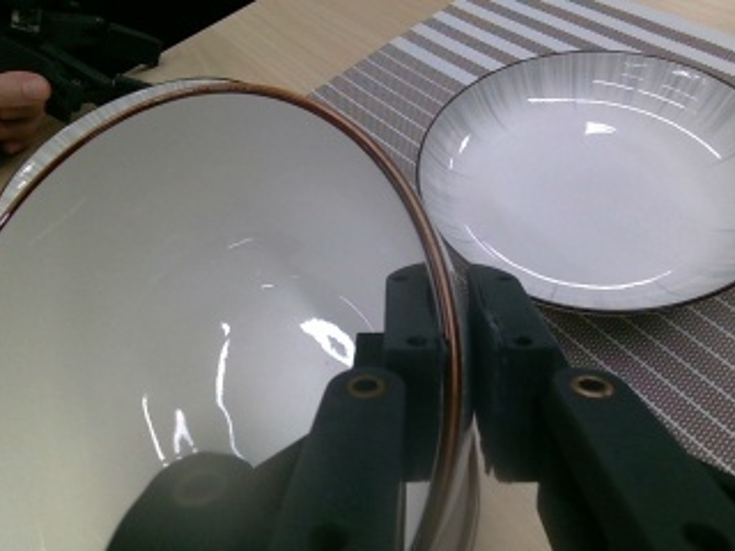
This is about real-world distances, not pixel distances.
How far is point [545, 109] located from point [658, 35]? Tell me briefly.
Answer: It's about 5 inches.
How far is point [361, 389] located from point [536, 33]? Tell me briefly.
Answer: It's about 15 inches.
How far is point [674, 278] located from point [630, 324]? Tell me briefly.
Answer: It's about 1 inch.
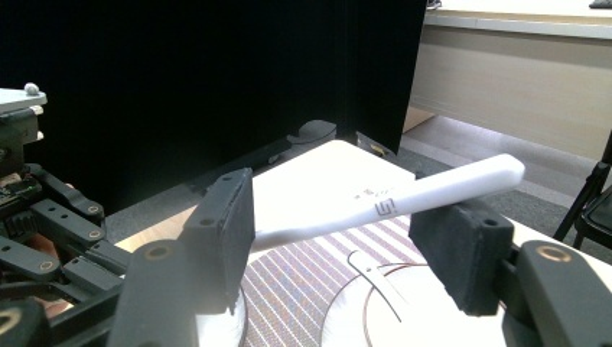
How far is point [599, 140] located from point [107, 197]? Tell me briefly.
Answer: It's about 76 inches.
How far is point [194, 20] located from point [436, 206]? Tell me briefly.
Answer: It's about 51 inches.
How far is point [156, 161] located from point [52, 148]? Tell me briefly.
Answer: It's about 14 inches.
